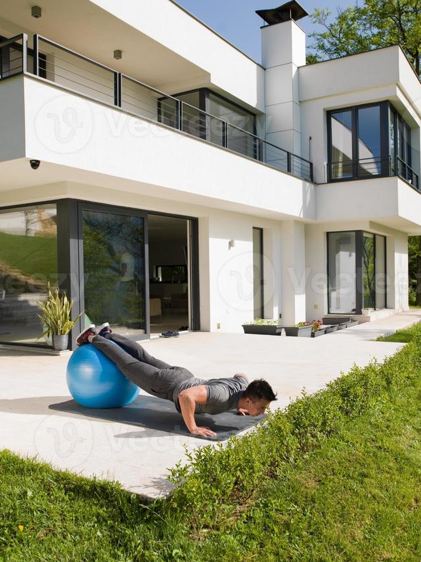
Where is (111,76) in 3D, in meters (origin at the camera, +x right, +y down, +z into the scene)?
(-2.33, -4.81, 12.53)

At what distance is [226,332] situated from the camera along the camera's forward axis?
13.2m

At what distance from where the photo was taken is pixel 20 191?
10.1 m

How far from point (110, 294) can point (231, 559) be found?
314 inches

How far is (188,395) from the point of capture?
4.53 metres

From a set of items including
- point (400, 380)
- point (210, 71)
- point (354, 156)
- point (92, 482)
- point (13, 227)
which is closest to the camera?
point (92, 482)

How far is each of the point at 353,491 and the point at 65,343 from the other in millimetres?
6752

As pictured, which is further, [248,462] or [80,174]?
[80,174]

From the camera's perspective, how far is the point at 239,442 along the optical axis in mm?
3814

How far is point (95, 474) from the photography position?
3.81m

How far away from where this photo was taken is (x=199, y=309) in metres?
13.4

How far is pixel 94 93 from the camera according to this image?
38.6 ft

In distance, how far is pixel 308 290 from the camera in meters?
17.2

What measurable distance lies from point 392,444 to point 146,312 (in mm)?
7227

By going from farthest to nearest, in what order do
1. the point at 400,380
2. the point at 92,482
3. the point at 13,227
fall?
1. the point at 13,227
2. the point at 400,380
3. the point at 92,482

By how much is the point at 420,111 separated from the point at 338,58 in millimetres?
4431

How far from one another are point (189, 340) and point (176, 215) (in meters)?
2.98

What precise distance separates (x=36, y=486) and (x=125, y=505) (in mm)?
739

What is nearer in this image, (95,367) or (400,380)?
(95,367)

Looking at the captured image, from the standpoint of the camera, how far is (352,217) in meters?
15.6

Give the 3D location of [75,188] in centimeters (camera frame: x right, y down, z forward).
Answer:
(-244, -168, 962)

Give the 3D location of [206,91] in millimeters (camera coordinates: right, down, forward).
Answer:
(-102, -4901, 13726)

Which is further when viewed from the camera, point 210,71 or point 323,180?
point 323,180
